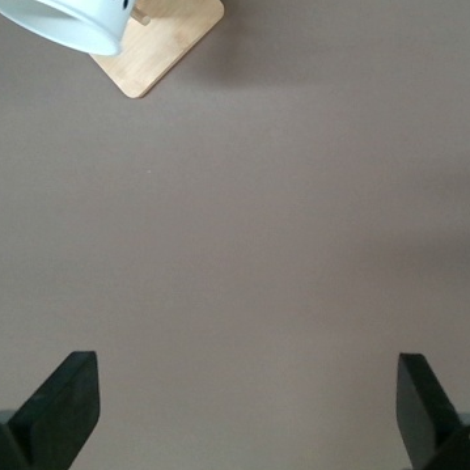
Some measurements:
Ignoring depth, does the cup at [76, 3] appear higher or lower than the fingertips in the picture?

Higher.

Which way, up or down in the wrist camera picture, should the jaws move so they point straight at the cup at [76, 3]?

Up.

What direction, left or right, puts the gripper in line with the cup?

Left.

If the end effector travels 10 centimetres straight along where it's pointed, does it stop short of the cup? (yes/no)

Yes.

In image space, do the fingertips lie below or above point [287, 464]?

Above.

